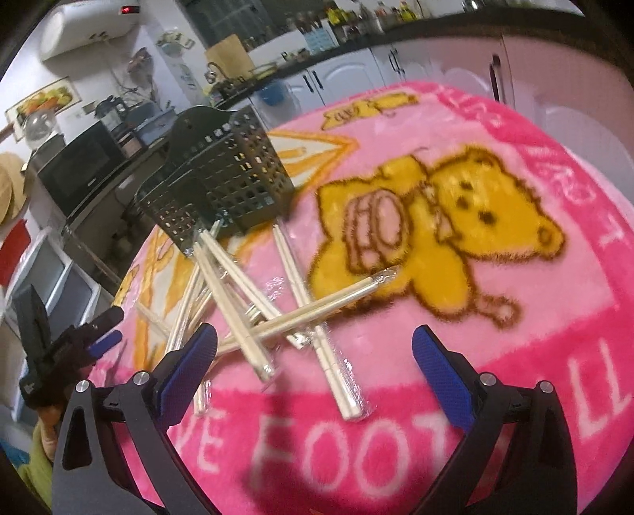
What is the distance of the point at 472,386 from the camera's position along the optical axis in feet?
0.199

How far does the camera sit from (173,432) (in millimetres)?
136

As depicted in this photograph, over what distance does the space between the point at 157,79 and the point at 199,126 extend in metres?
1.979

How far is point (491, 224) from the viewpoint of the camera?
142 millimetres

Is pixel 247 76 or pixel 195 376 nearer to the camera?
pixel 195 376

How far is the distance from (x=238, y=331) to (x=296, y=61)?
182.5cm

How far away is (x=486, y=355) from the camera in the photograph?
0.315 feet

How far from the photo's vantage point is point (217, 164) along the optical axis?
21.3 cm

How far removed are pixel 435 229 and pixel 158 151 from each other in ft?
6.450

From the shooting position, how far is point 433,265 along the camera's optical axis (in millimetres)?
147

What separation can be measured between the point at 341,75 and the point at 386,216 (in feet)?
4.735

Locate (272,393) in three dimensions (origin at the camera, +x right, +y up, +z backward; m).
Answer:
(-0.026, -0.084, -0.135)

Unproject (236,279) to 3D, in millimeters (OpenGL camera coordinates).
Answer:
(-65, -16, -195)

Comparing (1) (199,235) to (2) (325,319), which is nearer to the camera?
(2) (325,319)

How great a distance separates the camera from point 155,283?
1.039ft

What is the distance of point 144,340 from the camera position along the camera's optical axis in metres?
0.236

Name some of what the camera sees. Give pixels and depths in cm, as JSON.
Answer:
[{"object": "pink bear-print blanket", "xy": [514, 245], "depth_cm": 12.3}]

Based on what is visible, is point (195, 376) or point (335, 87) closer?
point (195, 376)
